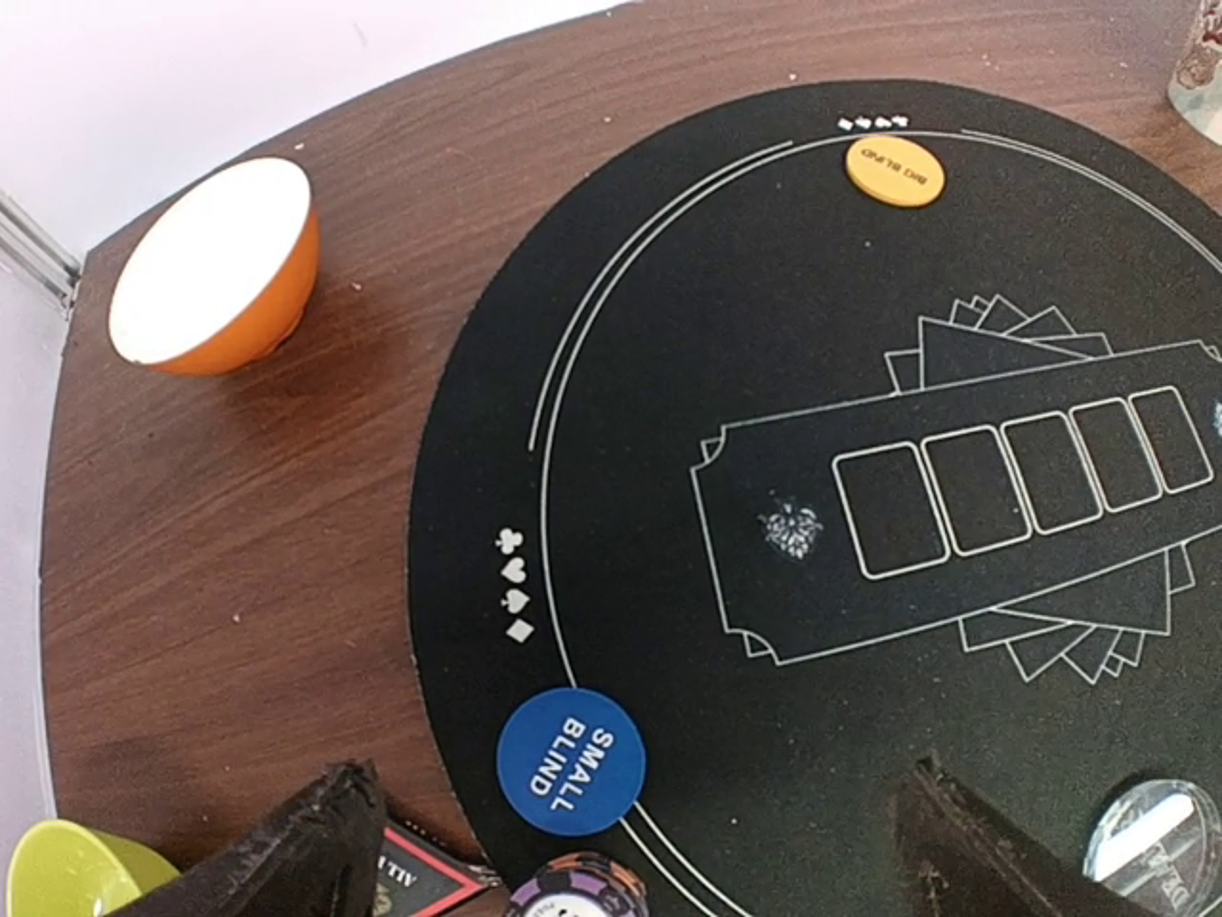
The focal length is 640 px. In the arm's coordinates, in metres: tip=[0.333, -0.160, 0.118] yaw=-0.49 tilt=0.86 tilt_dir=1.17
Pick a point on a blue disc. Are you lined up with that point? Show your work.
Blue disc: at (569, 753)
Where the gripper would land if it went straight down: (673, 778)
Gap right in the picture: about -0.033 m
Gap up in the picture: about 0.009 m
Picture right, in the arm's axes = (cos(yaw), sin(yaw)) = (cos(-0.49), sin(-0.49)) = (0.882, -0.471)
Picture up, in the arm's axes = (-sin(yaw), cos(yaw)) = (0.471, 0.882)
Move = gap right * picture right + gap up * picture up = -0.033 * (0.882, -0.471) + 0.009 * (0.471, 0.882) = (-0.025, 0.023) m
New position = tip + move = (0.333, -0.160) + (-0.025, 0.023) = (0.308, -0.137) m
Length of the move = sqrt((-0.025)^2 + 0.023^2) = 0.034 m
Lined up (within 0.02 m)? 0.034 >= 0.02, so no
